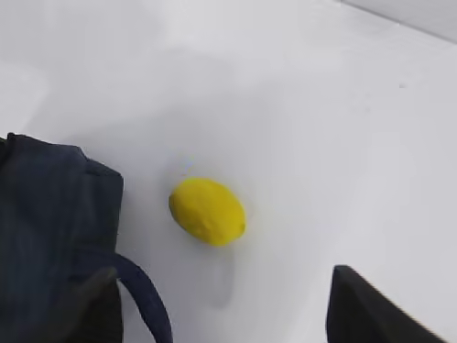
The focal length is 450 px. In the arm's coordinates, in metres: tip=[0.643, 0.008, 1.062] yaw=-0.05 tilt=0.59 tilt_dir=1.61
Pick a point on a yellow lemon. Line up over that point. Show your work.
Yellow lemon: at (207, 210)
Where the gripper would land: (236, 283)
Gap right in the image ~ -0.024 m
Gap up in the image ~ 0.064 m
Image right, in the arm's axes = (cos(yaw), sin(yaw)) = (cos(-0.05), sin(-0.05)) = (0.999, -0.050)
Image up, in the arm's axes = (-sin(yaw), cos(yaw)) = (0.050, 0.999)
Move = gap right * image right + gap up * image up = -0.024 * (0.999, -0.050) + 0.064 * (0.050, 0.999) = (-0.021, 0.065) m
Target = tip + move = (0.643, 0.008) + (-0.021, 0.065) = (0.622, 0.073) m
Distance to move = sqrt((-0.021)**2 + 0.065**2) = 0.068 m
Lined up to begin with (within 0.02 m)? 0.068 >= 0.02, so no
